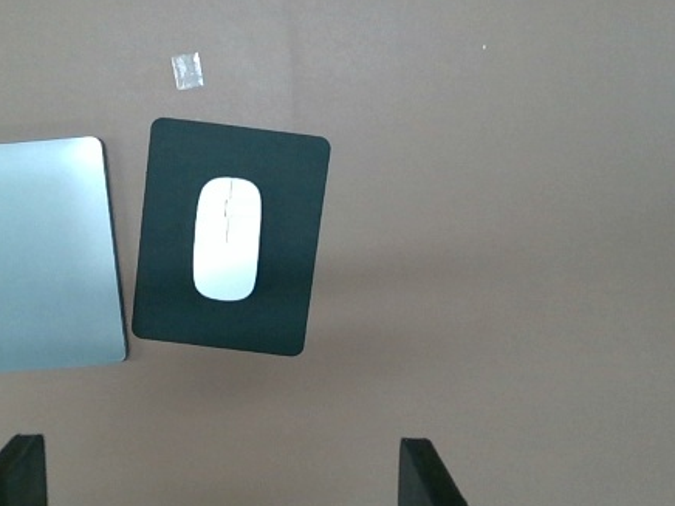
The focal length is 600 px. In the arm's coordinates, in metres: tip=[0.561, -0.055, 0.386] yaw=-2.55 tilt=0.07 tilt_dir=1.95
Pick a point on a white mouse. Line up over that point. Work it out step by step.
White mouse: pixel (228, 214)
Where the gripper would land: (256, 228)
Offset right in the image ≈ -0.026 m
Offset up in the image ≈ 0.014 m
Image right, in the arm's axes = (cos(yaw), sin(yaw)) = (cos(-2.55), sin(-2.55)) = (-0.830, -0.558)
Image up, in the arm's axes = (-sin(yaw), cos(yaw)) = (0.558, -0.830)
Move = offset right × image right + offset up × image up = -0.026 × (-0.830, -0.558) + 0.014 × (0.558, -0.830) = (0.029, 0.003) m
Target = tip + move = (0.561, -0.055) + (0.029, 0.003) = (0.590, -0.052) m
Distance to move = √(0.029² + 0.003²) = 0.029 m
Lined up before the move (within 0.02 m)? 0.029 ≥ 0.02, so no
